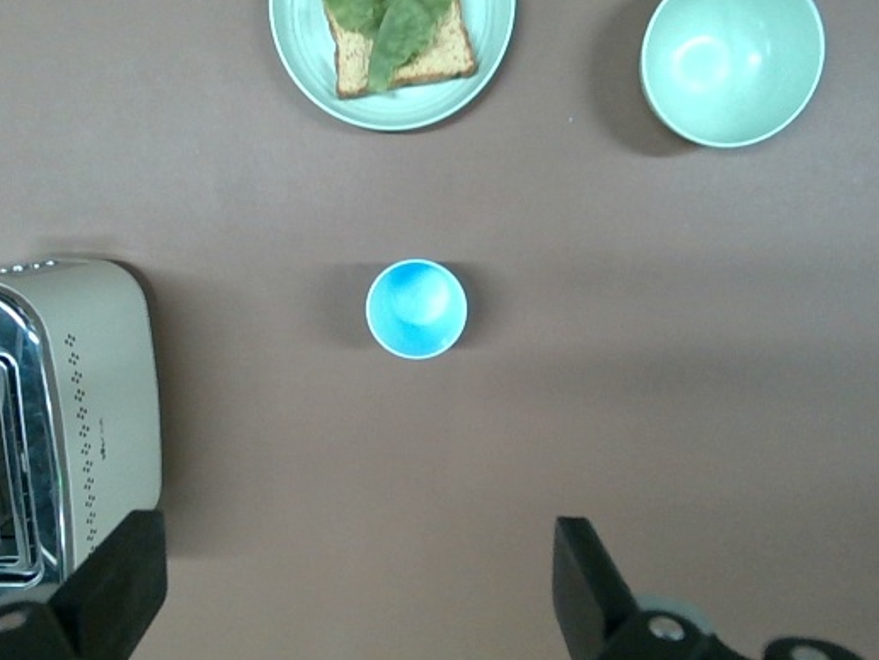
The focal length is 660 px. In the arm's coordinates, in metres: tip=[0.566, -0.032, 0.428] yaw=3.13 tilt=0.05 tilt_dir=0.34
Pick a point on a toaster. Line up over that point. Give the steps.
Toaster: pixel (28, 358)
Spot straight below the gripper: (415, 321)
Error right in the image ≈ -0.247 m
Error up in the image ≈ 0.001 m
Image right, in the arm's axes = (cos(yaw), sin(yaw)) = (cos(3.13), sin(3.13)) = (-1.000, 0.012)
Image up, in the arm's axes = (-sin(yaw), cos(yaw)) = (-0.012, -1.000)
Move = error right × image right + error up × image up = -0.247 × (-1.000, 0.012) + 0.001 × (-0.012, -1.000) = (0.247, -0.004) m
Target = tip + move = (0.566, -0.032) + (0.247, -0.004) = (0.813, -0.036) m
Length of the move = √(0.247² + (-0.004)²) = 0.247 m
Lined up already (within 0.02 m)? 0.247 ≥ 0.02, so no
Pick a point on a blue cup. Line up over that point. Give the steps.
Blue cup: pixel (418, 307)
Spot straight below the gripper: (415, 321)
Error right in the image ≈ 0.003 m
Error up in the image ≈ 0.013 m
Image right, in the arm's axes = (cos(yaw), sin(yaw)) = (cos(3.13), sin(3.13)) = (-1.000, 0.012)
Image up, in the arm's axes = (-sin(yaw), cos(yaw)) = (-0.012, -1.000)
Move = error right × image right + error up × image up = 0.003 × (-1.000, 0.012) + 0.013 × (-0.012, -1.000) = (-0.003, -0.013) m
Target = tip + move = (0.566, -0.032) + (-0.003, -0.013) = (0.563, -0.045) m
Length of the move = √((-0.003)² + (-0.013)²) = 0.013 m
Lined up already (within 0.02 m)? 0.013 < 0.02, so yes
